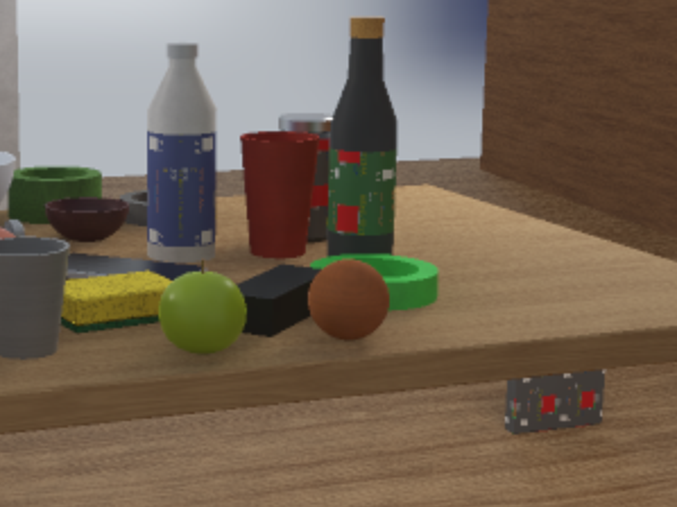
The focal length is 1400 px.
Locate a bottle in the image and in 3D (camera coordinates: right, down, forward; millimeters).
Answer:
[182,161], at (-145, -86, 1303)

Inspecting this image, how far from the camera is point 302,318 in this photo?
3.704 feet

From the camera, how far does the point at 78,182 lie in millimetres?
1489

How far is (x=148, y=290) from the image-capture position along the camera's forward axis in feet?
3.608

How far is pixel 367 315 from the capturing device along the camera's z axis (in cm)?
105.3

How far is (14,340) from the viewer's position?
0.993m

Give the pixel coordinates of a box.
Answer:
[277, 299]

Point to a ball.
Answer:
(349, 299)

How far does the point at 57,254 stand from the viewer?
98.8cm
